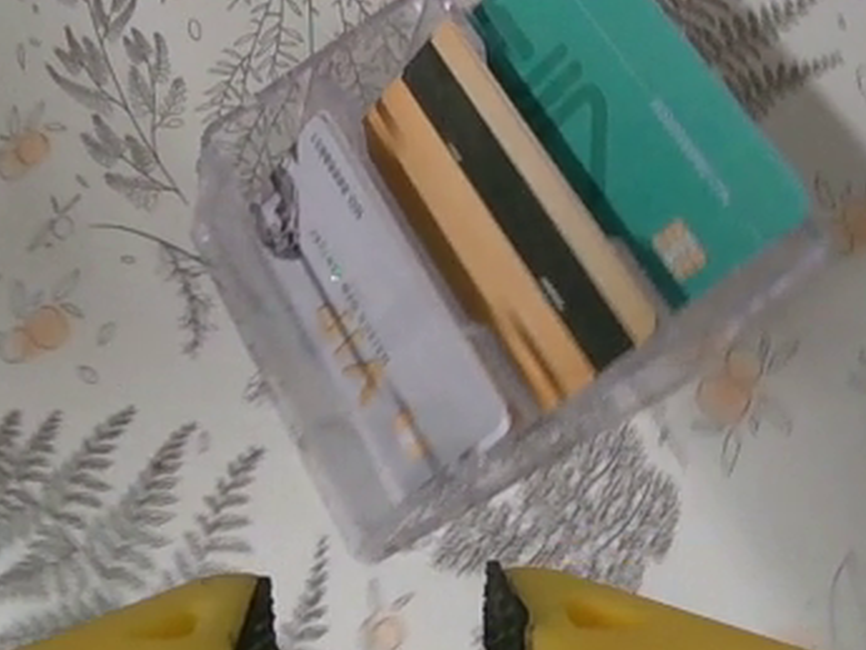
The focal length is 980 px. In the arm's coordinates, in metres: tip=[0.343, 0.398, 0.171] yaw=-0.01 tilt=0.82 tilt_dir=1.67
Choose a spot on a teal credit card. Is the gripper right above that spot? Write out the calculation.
Teal credit card: pixel (658, 149)
Going straight down, the gripper lands at: (452, 626)
Gap right in the picture: about 0.052 m
Gap up in the picture: about 0.094 m
Picture right, in the arm's axes = (cos(yaw), sin(yaw)) = (cos(-0.01), sin(-0.01)) = (1.000, -0.010)
Picture up, in the arm's axes = (-sin(yaw), cos(yaw)) = (0.010, 1.000)
Move = gap right * picture right + gap up * picture up = 0.052 * (1.000, -0.010) + 0.094 * (0.010, 1.000) = (0.053, 0.093) m
Goal = tip + move = (0.343, 0.398) + (0.053, 0.093) = (0.396, 0.491) m
Length of the move = sqrt(0.053^2 + 0.093^2) = 0.107 m
Lined up (within 0.02 m)? 0.107 >= 0.02, so no
